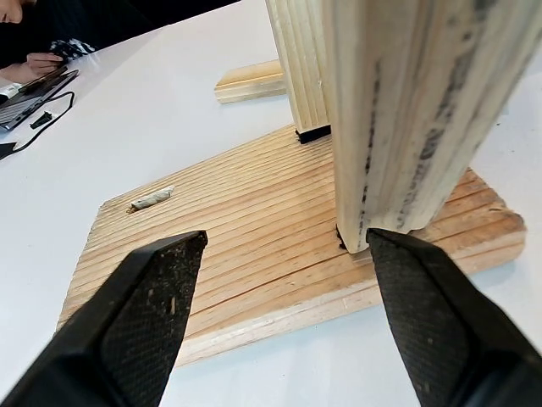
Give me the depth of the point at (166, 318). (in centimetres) 7.0 cm
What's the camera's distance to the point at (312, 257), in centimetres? 12.5 cm
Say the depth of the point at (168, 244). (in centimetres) 7.8 cm
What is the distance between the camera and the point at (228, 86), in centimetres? 29.7 cm
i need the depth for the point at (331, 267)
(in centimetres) 11.9 cm
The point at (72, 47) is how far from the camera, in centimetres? 75.3 cm
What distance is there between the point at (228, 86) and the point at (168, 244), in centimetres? 27.3 cm
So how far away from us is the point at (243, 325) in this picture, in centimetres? 11.6 cm
